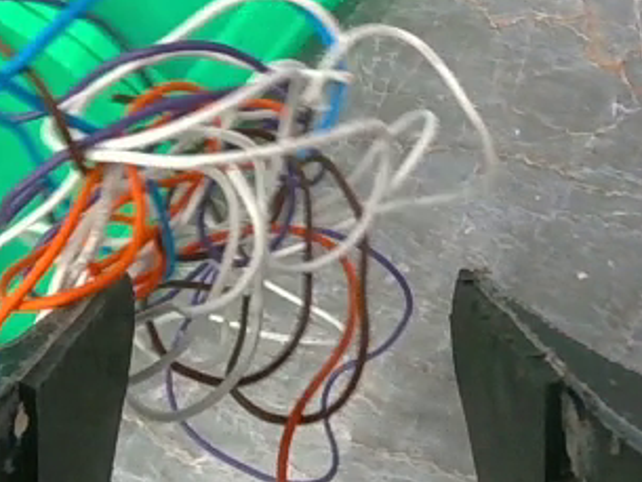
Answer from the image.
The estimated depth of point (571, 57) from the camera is 0.33 meters.
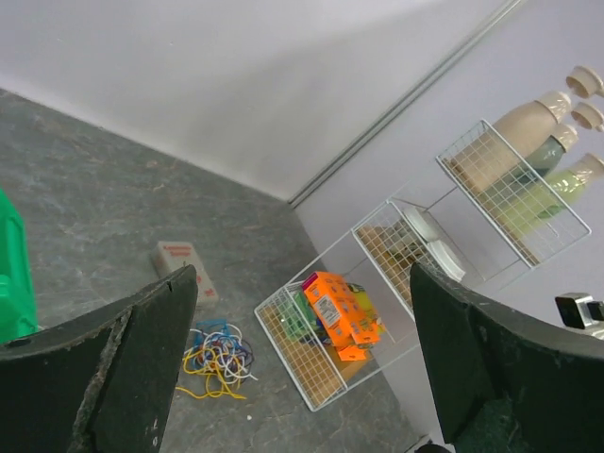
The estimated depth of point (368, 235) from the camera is 0.58 meters.
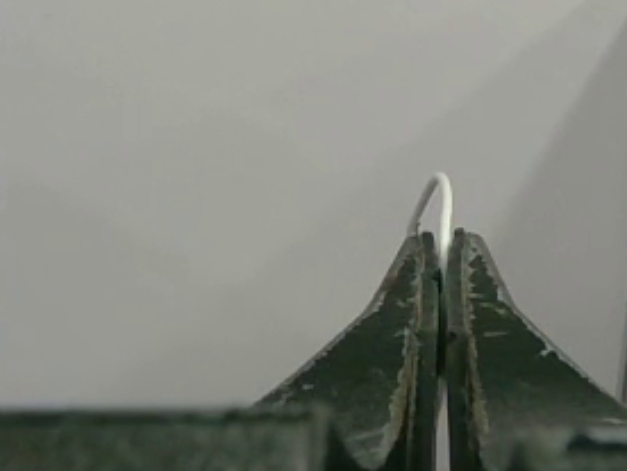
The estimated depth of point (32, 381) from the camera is 0.78 meters.
